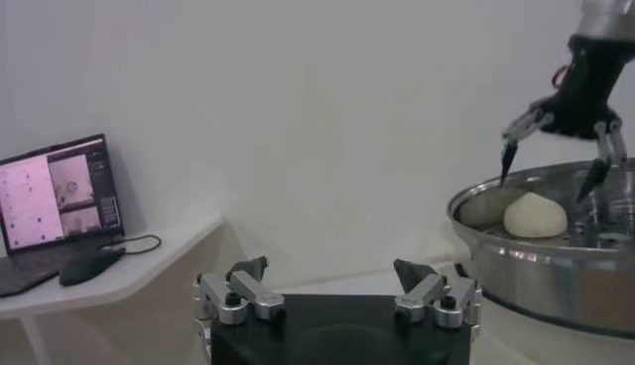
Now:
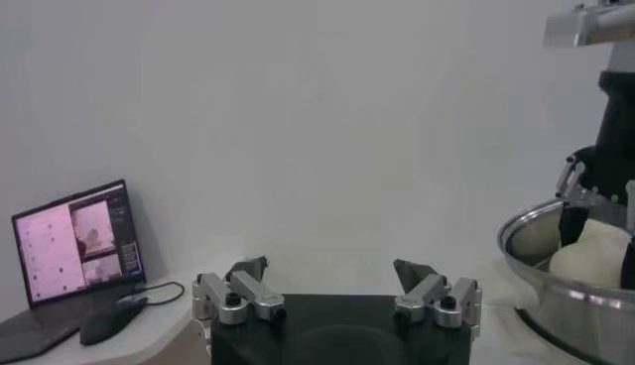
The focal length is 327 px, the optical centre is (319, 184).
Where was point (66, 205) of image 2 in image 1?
[45, 156]
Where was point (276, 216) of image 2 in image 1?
[253, 179]
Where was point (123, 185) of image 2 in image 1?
[103, 140]
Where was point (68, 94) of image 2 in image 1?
[45, 42]
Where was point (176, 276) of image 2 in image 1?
[153, 230]
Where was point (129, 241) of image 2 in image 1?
[108, 195]
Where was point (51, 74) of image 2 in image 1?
[25, 19]
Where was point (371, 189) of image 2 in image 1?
[345, 158]
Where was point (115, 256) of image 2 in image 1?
[94, 209]
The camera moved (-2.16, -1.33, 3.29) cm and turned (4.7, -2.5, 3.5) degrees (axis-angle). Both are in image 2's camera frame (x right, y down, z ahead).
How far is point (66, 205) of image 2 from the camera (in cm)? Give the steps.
In image 1: (45, 156)
Lens distortion: small
Corrected for the turn = (45, 156) rotated by (-4.7, 2.5, -3.5) degrees = (68, 199)
Disparity in y = 199 - 205 = -6 px, too small to triangulate
Estimated depth ≈ 82.2 cm
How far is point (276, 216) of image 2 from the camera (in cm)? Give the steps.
In image 1: (253, 179)
Lens distortion: small
Corrected for the turn = (253, 179) rotated by (-4.7, 2.5, -3.5) degrees = (268, 209)
Disparity in x = 268 - 276 = -8 px, too small to triangulate
Estimated depth ≈ 74.1 cm
